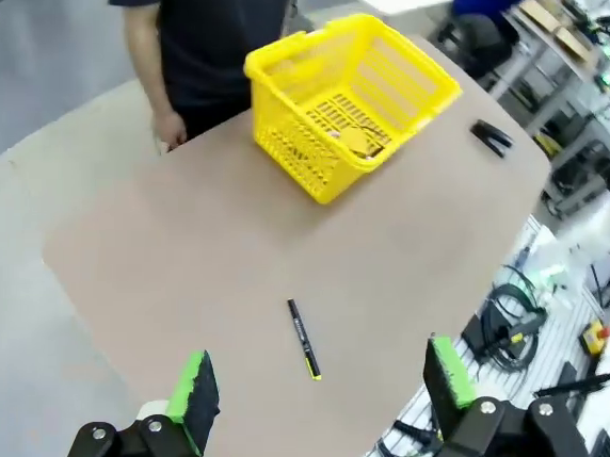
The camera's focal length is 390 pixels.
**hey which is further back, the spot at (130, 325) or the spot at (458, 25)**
spot at (458, 25)

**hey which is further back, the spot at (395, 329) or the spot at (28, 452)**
spot at (28, 452)

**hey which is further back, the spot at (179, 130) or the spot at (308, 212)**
spot at (179, 130)

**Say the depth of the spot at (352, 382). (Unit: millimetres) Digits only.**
573

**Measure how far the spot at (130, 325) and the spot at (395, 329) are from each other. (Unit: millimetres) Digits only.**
428

